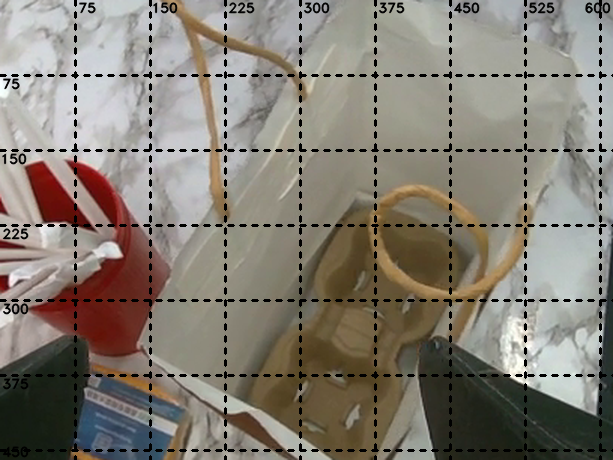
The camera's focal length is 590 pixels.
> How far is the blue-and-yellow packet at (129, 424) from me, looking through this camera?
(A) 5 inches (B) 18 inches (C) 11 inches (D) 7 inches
(B)
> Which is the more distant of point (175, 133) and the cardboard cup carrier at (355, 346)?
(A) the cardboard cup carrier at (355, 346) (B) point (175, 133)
(B)
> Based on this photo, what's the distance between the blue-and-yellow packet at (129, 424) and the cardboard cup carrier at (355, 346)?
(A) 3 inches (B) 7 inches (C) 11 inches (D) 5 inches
(B)
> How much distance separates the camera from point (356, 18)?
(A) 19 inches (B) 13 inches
(B)
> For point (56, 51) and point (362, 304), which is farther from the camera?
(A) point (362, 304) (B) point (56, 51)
(B)
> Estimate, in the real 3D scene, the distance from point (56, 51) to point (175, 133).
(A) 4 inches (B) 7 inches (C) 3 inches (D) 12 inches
(B)
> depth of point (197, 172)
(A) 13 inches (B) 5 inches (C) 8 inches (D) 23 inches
(D)
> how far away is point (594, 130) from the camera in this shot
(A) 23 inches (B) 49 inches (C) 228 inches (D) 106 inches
(A)
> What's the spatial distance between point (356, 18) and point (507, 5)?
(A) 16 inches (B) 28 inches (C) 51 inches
(A)
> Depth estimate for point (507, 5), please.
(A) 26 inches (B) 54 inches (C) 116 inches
(A)
